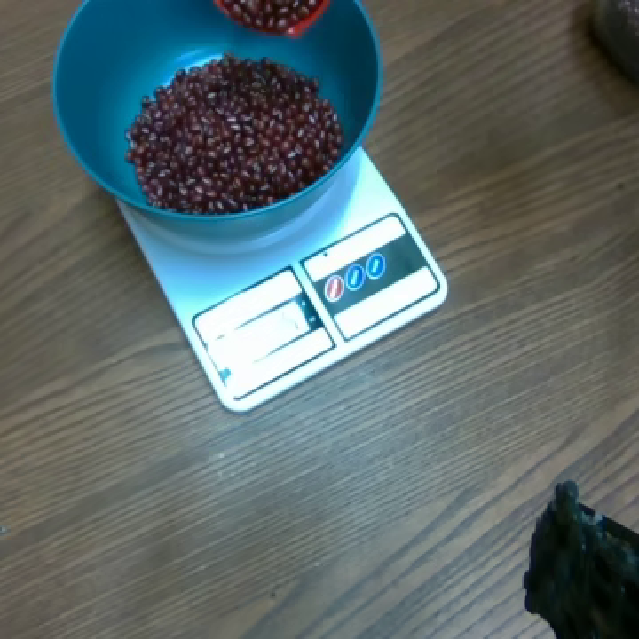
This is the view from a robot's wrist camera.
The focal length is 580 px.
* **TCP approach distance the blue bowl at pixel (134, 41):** 30.2 cm
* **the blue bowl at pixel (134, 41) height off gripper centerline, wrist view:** up 7.1 cm
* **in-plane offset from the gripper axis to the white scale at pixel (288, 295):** right 1.2 cm; down 6.6 cm
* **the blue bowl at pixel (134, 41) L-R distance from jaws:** left 7.8 cm
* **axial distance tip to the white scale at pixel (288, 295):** 24.5 cm
